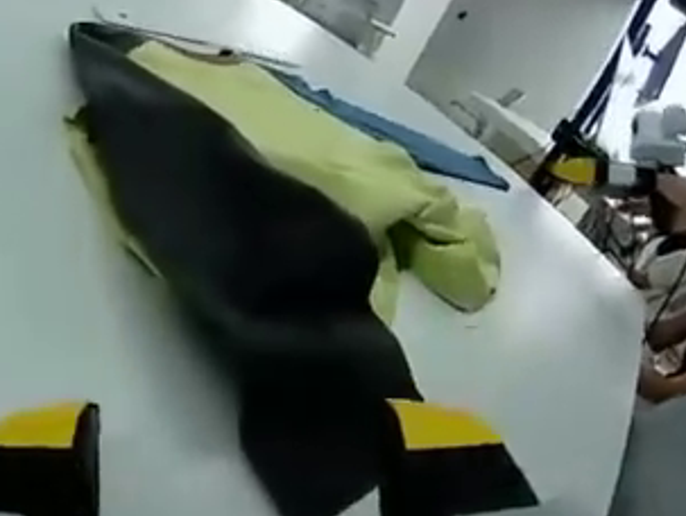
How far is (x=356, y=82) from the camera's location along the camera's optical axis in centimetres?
72.6

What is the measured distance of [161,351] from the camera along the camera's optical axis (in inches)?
6.29

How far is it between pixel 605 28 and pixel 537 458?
17.024 ft

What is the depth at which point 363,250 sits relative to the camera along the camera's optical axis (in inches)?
8.27

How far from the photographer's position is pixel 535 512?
7.4 centimetres

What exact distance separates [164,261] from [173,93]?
0.418ft

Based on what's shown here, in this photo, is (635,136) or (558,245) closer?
(635,136)

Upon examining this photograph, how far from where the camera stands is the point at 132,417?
13.3 cm

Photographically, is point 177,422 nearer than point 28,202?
Yes

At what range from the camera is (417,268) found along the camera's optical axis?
0.311 meters

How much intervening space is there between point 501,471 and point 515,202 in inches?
24.50

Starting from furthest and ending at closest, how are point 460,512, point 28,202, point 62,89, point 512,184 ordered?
point 512,184 → point 62,89 → point 28,202 → point 460,512

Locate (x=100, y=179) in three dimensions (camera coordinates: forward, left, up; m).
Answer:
(0.205, 0.115, 0.037)

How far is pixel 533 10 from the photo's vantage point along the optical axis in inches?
170.89

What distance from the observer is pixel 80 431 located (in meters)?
0.088

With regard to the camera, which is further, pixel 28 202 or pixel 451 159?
pixel 451 159

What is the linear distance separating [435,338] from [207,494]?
0.557 ft

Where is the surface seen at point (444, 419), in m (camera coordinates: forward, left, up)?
(0.109, -0.026, -0.039)

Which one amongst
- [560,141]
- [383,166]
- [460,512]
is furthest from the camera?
[560,141]

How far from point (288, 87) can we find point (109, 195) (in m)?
0.319

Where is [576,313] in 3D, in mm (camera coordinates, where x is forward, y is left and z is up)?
(451, -244, -61)

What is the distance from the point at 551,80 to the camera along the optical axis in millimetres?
4383

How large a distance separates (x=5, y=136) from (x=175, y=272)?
123 mm
